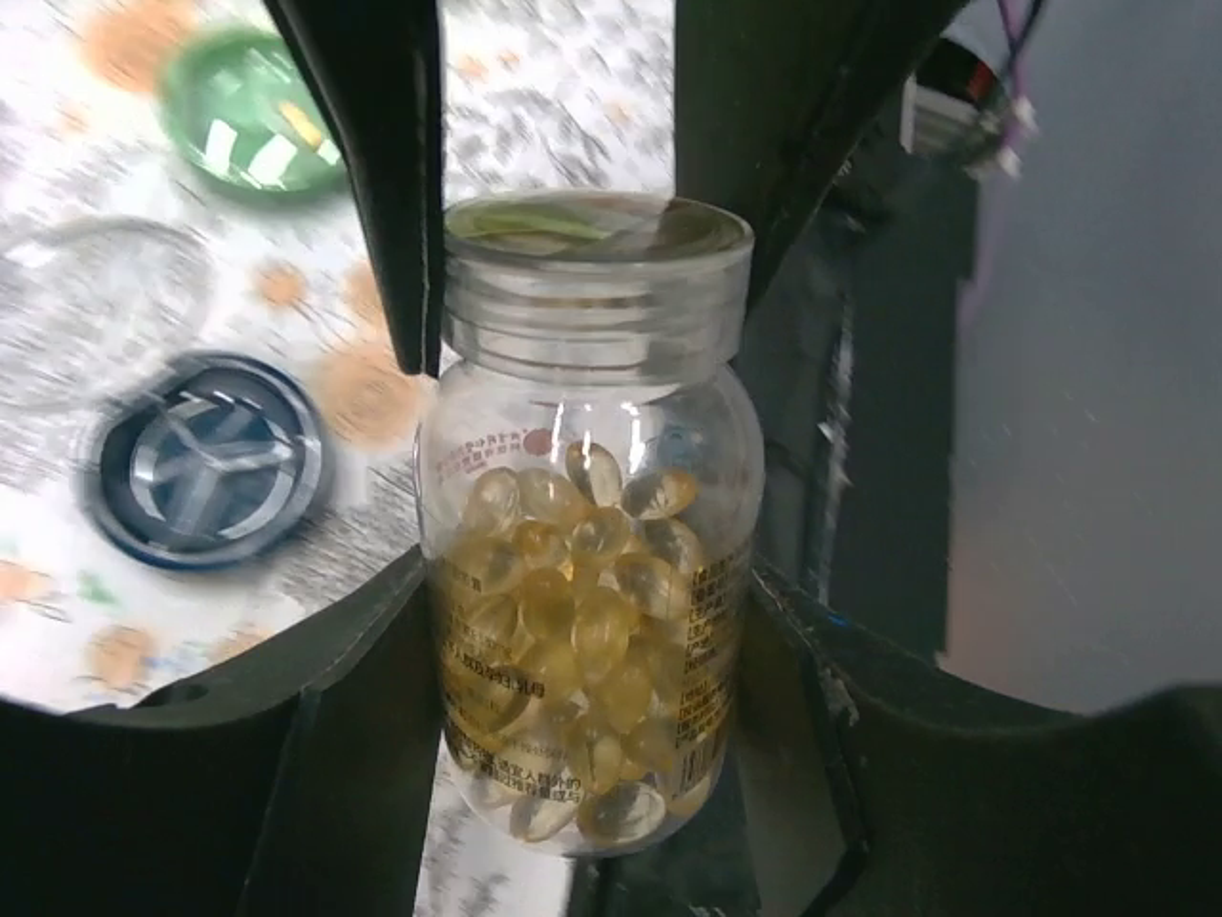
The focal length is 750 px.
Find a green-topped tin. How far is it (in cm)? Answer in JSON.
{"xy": [239, 113], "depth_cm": 28.5}
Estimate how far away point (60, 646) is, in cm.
22.9
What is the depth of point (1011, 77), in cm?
40.3
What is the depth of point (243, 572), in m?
0.247
